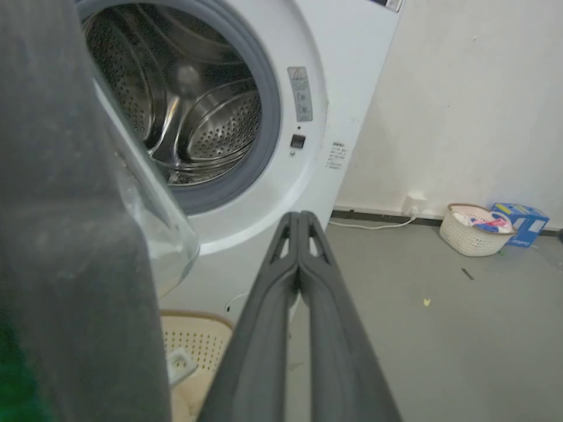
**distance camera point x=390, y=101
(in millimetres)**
988

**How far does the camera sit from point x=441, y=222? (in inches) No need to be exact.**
54

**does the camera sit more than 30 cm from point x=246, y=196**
Yes.

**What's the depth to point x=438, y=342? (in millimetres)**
794

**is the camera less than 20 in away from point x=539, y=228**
No.

